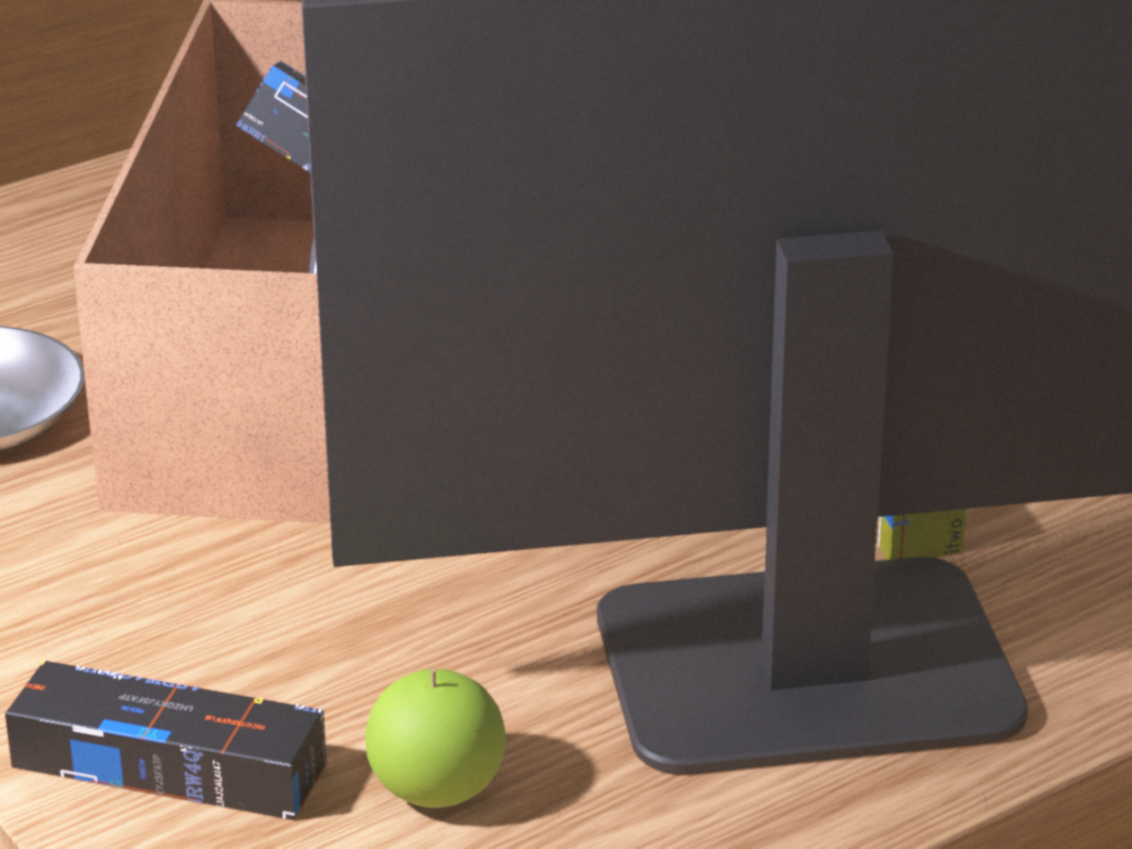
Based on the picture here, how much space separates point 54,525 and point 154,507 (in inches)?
2.40

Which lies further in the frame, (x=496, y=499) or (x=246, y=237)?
(x=246, y=237)

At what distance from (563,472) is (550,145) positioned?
0.194 meters

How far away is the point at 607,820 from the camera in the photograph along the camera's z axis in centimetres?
160.0

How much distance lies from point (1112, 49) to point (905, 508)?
28.3 cm

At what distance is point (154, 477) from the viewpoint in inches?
72.22

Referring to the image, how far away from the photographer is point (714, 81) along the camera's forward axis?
4.939 ft

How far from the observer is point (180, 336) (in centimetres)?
177.9

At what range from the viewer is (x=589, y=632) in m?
1.743

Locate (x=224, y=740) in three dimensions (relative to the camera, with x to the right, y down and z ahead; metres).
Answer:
(-0.179, 0.166, 1.598)

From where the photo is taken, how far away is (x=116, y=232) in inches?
72.48

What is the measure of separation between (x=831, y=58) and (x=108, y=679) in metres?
0.514

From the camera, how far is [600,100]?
59.10 inches

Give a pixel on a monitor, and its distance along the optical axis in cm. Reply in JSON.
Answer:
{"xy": [728, 324], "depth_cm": 158.1}

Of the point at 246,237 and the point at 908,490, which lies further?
the point at 246,237

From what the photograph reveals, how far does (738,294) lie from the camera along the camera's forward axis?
5.159ft

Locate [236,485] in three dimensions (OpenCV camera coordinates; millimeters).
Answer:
(-199, 37, 1831)
